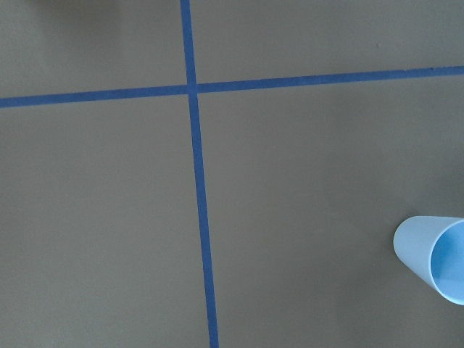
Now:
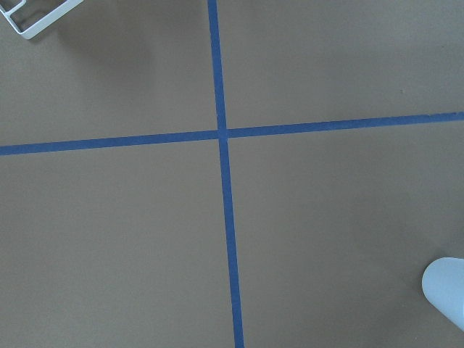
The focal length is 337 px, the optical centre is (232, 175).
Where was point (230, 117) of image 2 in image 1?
[199, 72]
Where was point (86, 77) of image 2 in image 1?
[49, 29]
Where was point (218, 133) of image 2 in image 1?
[188, 88]
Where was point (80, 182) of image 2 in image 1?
[45, 138]
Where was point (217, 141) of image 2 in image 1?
[186, 96]
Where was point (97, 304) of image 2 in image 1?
[66, 261]
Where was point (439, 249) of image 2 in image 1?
[412, 207]
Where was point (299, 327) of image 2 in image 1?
[270, 284]
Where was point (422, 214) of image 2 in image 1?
[395, 172]
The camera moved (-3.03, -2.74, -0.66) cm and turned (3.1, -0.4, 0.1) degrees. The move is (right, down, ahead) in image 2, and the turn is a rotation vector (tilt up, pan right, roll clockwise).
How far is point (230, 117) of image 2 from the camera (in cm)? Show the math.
In image 1: (199, 72)
Lens distortion: small
Corrected for the turn = (199, 72) rotated by (-3.1, 0.4, -0.1) degrees = (202, 92)
Disparity in x = 202 − 230 = -28 px
Pixels from centre = 202 − 232 = -30 px
Depth = (focal length × move right − pixels from centre × move ahead) / disparity = (337 × (-3.03) − (-30) × (-0.66)) / (-28) = (-1021.11 − 19.8) / (-28) = -1040.91 / (-28) = 37.2 cm
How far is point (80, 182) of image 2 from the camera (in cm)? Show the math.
In image 1: (45, 138)
Lens distortion: small
Corrected for the turn = (45, 138) rotated by (-3.1, 0.4, -0.1) degrees = (49, 157)
Disparity in x = 49 − 80 = -31 px
Pixels from centre = 49 − 232 = -183 px
Depth = (focal length × move right − pixels from centre × move ahead) / disparity = (337 × (-3.03) − (-183) × (-0.66)) / (-31) = (-1021.11 − 120.78) / (-31) = -1141.89 / (-31) = 36.8 cm
